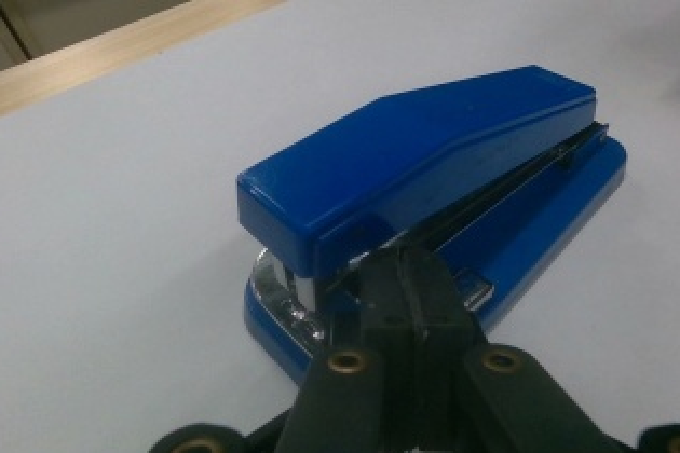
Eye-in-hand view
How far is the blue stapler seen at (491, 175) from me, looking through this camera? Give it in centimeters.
11.7cm.
